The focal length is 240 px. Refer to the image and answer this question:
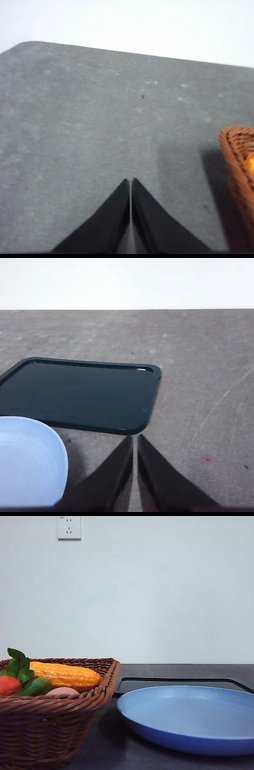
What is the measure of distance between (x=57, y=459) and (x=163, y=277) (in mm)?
579

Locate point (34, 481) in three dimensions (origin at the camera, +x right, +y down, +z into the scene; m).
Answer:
(-0.094, 0.098, 0.248)

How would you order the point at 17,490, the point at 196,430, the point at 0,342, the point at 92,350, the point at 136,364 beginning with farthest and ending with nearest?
1. the point at 0,342
2. the point at 92,350
3. the point at 136,364
4. the point at 196,430
5. the point at 17,490

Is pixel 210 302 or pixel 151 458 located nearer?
pixel 151 458

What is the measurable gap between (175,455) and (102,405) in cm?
12.4

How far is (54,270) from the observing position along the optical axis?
0.71 meters

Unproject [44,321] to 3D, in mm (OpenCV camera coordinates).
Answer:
(-232, -178, 683)

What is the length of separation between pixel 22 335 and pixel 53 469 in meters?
0.45

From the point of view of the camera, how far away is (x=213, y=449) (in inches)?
10.29

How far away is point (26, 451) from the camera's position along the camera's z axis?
280 mm

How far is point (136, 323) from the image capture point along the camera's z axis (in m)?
0.62

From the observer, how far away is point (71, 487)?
240mm

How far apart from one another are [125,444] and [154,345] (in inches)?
16.16

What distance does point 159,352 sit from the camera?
0.47 m

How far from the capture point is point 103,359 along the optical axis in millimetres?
456

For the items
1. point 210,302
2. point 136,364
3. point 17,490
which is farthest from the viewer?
point 210,302

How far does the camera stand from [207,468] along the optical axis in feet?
0.79

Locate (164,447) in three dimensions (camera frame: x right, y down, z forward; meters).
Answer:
(0.043, 0.070, 0.269)

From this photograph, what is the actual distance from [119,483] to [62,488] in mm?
169

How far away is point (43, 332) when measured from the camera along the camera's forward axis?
61.1cm

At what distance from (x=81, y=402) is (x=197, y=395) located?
167 millimetres

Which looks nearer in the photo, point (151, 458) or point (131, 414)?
point (151, 458)

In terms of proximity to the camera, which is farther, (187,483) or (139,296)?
(139,296)
